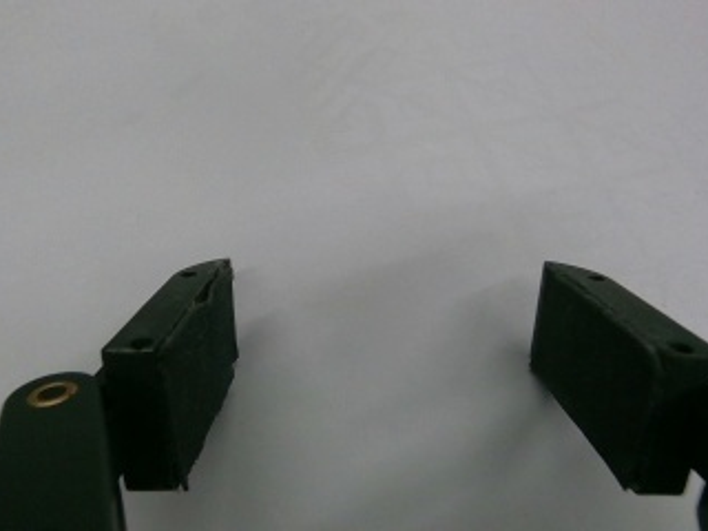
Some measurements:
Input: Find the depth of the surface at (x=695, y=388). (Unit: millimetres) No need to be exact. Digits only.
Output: 75
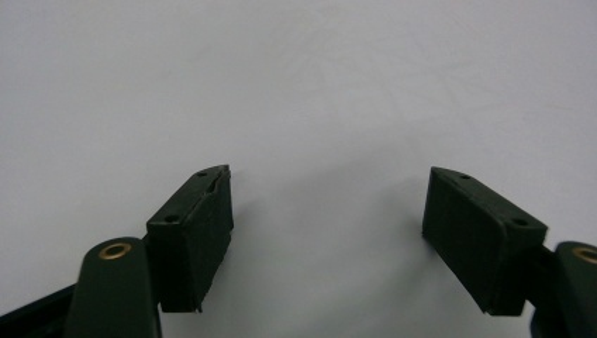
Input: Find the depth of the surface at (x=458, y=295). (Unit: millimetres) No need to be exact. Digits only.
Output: 131
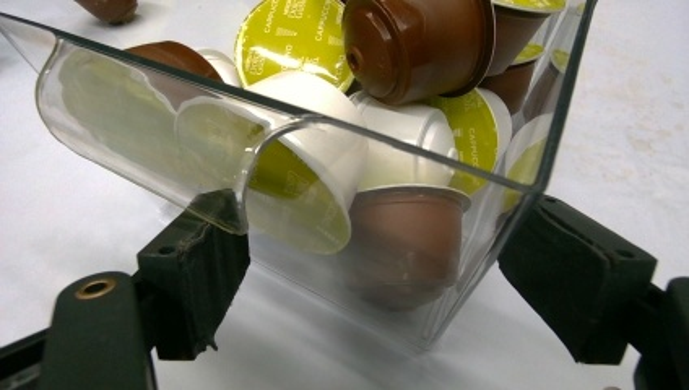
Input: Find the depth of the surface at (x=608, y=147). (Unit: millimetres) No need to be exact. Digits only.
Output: 191
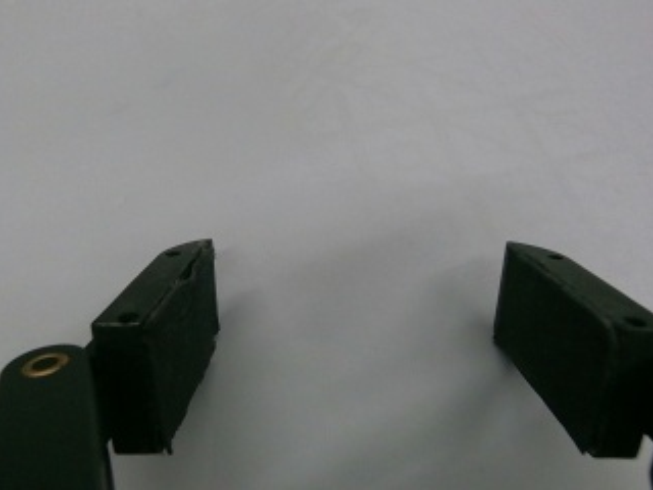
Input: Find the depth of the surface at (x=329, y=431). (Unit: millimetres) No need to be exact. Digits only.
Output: 130
